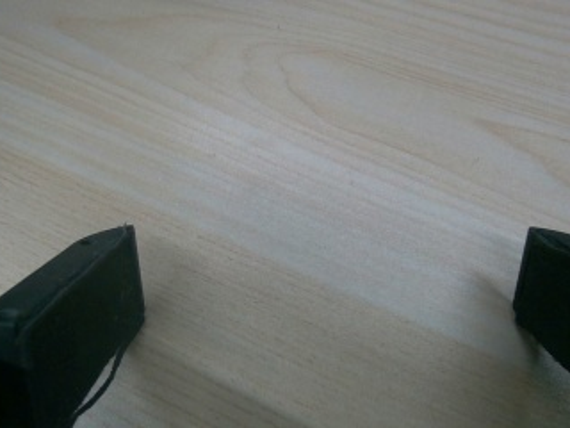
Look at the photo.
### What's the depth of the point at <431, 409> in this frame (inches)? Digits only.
3.4

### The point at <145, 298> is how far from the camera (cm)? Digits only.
9.8

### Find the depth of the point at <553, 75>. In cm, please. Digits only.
13.2

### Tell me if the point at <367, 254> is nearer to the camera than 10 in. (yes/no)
Yes.

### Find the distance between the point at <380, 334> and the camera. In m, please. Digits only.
0.093

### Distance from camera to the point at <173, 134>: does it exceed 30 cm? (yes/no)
No.

